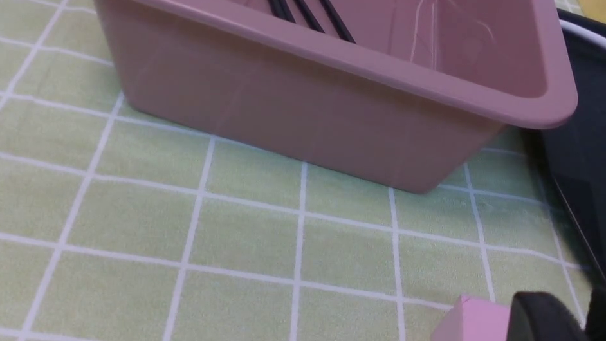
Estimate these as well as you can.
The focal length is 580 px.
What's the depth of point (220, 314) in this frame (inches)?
It's about 9.1 in away.

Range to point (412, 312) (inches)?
It's roughly 10.0 in from the lens.

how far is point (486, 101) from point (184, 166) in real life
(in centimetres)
I get 14.1 cm.

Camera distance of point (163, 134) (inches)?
Estimated at 11.4 in.

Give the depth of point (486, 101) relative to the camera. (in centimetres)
The camera is 22.4 cm from point (486, 101).

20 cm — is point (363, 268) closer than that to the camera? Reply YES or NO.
NO

